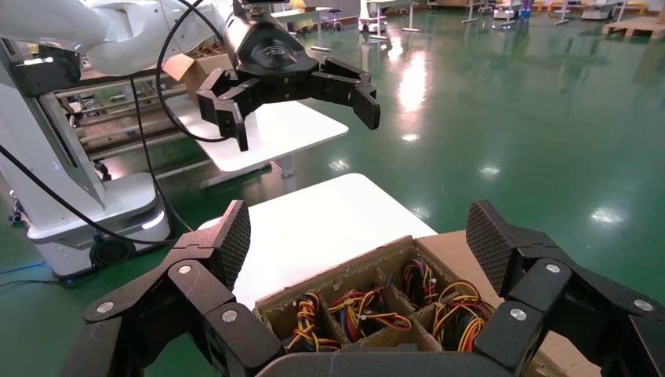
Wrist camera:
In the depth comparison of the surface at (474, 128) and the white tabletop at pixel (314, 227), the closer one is the white tabletop at pixel (314, 227).
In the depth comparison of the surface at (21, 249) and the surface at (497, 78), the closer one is the surface at (21, 249).
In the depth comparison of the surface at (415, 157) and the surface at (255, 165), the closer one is the surface at (255, 165).
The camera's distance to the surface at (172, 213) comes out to 2.1 m.
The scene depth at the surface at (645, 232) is 1.7 m.
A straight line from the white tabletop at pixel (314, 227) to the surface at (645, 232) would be 1.8 m long.
